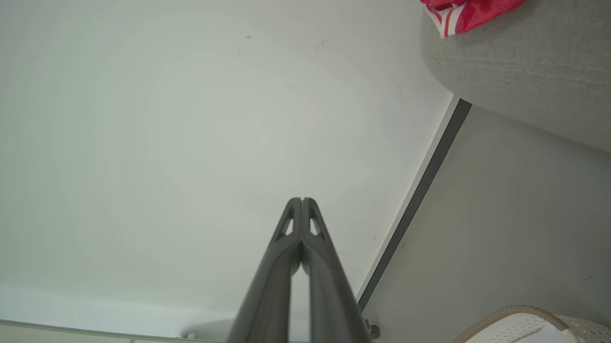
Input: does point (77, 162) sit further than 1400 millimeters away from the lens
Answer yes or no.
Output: No
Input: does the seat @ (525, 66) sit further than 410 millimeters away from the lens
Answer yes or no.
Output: No
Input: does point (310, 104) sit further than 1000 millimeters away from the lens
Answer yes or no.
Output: No
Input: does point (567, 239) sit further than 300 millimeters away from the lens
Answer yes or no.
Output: Yes
